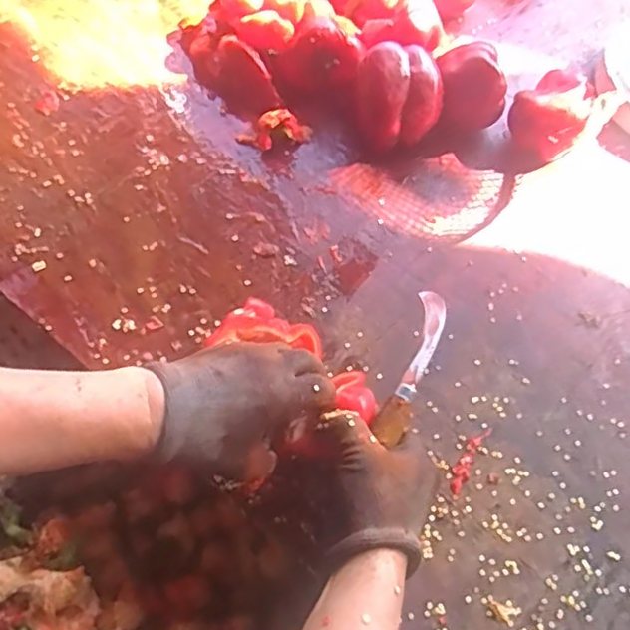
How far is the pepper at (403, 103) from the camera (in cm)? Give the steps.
Edge pixels: (388, 41), (388, 150)
Actual size ≈ 11.4 cm
Size in pixels = 150 - 41 = 109 px
Focal length ≈ 620 px
Distance from the camera = focal length × actual size / size in pixels = 620 × 11.4 / 109 = 64.8 cm
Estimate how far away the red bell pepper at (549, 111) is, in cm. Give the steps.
Edge pixels: (550, 70), (550, 162)
Actual size ≈ 9.8 cm
Size in pixels = 162 - 70 = 92 px
Distance from the camera = focal length × actual size / size in pixels = 620 × 9.8 / 92 = 66.0 cm
